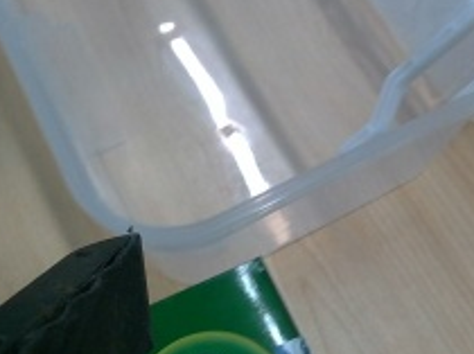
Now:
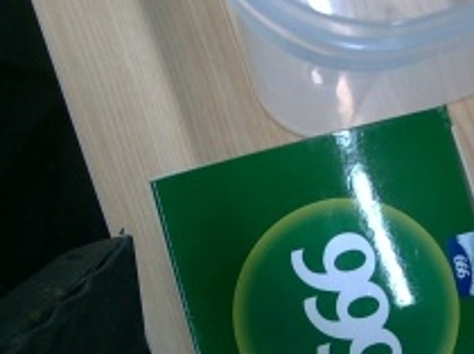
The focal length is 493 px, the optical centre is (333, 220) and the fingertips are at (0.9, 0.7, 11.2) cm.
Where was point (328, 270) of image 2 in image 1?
out of view
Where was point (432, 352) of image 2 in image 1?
out of view
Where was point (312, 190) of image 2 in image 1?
[175, 331]
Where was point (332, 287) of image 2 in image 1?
out of view
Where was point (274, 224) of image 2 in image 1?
out of view
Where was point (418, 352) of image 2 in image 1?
out of view
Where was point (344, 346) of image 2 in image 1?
out of view
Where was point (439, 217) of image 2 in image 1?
[266, 333]
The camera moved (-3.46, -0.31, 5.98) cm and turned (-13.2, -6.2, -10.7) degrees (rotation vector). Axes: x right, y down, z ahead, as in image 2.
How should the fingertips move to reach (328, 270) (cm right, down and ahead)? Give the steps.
Same point in image 1: out of view, so can't triangulate
Estimated depth ≈ 12.3 cm
Right of the camera = (x - centre x) * depth / focal length = (328 - 333) * 12.3 / 493 = -0.1 cm
Down from the camera = (y - centre y) * depth / focal length = (270 - 220) * 12.3 / 493 = 1.2 cm
From the fingertips = (right, down, depth) - fingertips = (-0.1, 1.2, 12.3) - (0.9, 0.7, 11.2) = (-1.0, 0.5, 1.1) cm
Between the fingers? maybe
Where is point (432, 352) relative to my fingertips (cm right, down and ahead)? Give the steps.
Same point in image 1: out of view, so can't triangulate
Estimated depth ≈ 12.3 cm
Right of the camera = (x - centre x) * depth / focal length = (432 - 333) * 12.3 / 493 = 2.5 cm
Down from the camera = (y - centre y) * depth / focal length = (352 - 220) * 12.3 / 493 = 3.3 cm
From the fingertips = (right, down, depth) - fingertips = (2.5, 3.3, 12.3) - (0.9, 0.7, 11.2) = (1.6, 2.6, 1.1) cm
Between the fingers? no
